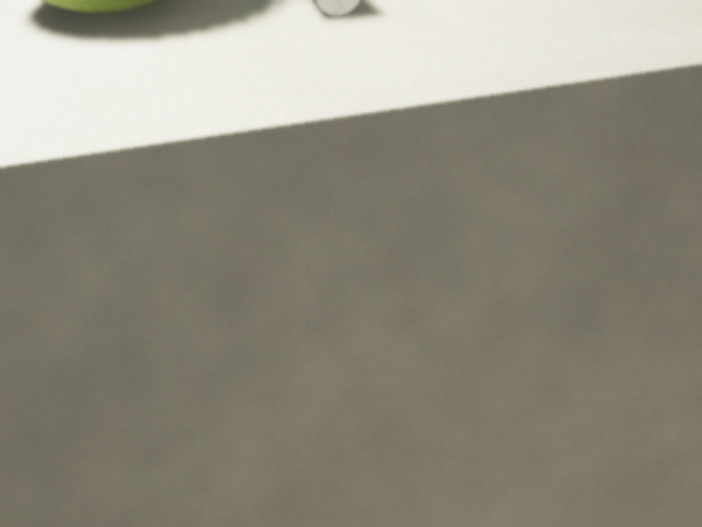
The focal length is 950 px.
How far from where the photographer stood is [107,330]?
271 mm

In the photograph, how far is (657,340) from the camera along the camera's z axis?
328mm

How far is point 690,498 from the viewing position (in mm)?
376

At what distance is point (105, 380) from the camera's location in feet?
0.915

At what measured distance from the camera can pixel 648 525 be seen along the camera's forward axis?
37.9cm

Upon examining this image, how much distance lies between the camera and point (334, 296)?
0.285 meters
